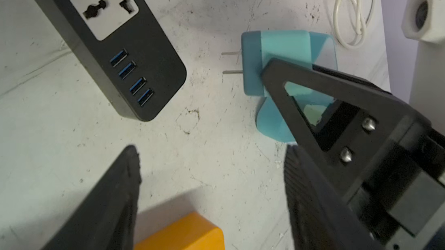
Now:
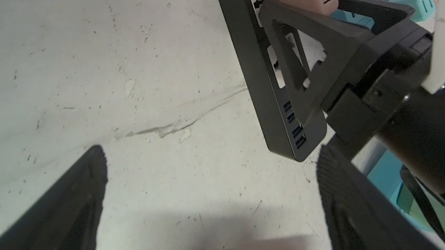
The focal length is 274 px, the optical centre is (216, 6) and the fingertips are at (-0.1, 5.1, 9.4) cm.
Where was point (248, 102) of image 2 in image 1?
[76, 67]
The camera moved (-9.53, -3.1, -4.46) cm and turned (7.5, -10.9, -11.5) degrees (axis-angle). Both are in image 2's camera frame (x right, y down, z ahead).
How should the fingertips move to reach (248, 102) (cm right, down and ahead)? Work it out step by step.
Same point in image 1: (76, 67)
Lens distortion: small
Corrected for the turn = (76, 67) rotated by (-7.5, 10.9, 11.5) degrees = (121, 76)
Disparity in x = 121 - 248 = -127 px
Pixels from centre = 121 - 216 = -95 px
Depth = (focal length * move right - pixels from centre * move ahead) / disparity = (274 * (-9.53) - (-95) * (-4.46)) / (-127) = (-2611.22 - 423.7) / (-127) = -3034.92 / (-127) = 23.9 cm
Right of the camera: about 2.8 cm
Down from the camera: about 7.8 cm
From the fingertips = (right, down, depth) - fingertips = (2.8, 7.8, 23.9) - (-0.1, 5.1, 9.4) = (2.9, 2.7, 14.5) cm
Between the fingers? no
